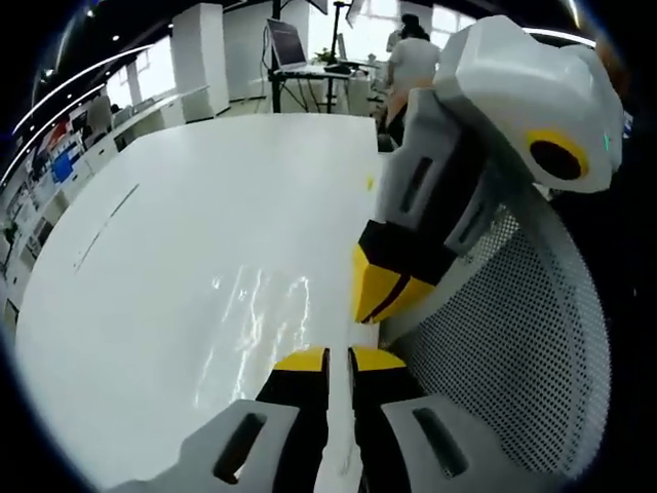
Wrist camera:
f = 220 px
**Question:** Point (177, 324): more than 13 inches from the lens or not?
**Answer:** No.

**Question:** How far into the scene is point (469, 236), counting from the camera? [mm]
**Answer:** Approx. 107 millimeters.

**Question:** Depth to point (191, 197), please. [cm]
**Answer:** Approx. 32.7 centimeters.

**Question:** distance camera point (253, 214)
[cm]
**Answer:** Approx. 29.9 centimeters.

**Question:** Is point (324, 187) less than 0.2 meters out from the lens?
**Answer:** No.

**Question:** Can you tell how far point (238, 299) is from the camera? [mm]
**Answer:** Approx. 214 millimeters.

